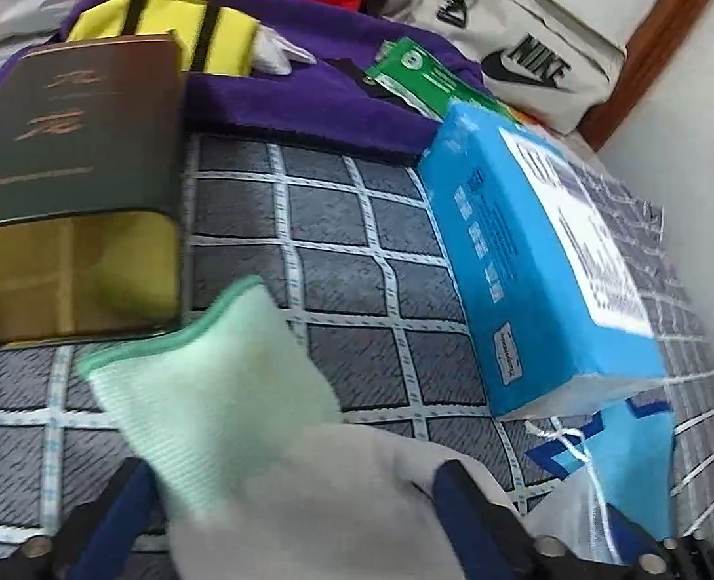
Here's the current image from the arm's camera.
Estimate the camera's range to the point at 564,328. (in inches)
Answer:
The point at 564,328 sits about 5.1 in away.
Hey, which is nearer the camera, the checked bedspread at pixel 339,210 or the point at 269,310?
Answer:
The point at 269,310, I think.
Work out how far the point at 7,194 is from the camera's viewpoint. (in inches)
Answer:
It's roughly 2.6 in from the lens.
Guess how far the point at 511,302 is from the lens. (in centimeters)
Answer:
Estimated at 15.7 cm.
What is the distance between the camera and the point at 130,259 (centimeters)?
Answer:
Around 9.1 cm.
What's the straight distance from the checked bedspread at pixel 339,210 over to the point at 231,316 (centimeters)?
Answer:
About 8.7 cm, straight-line.
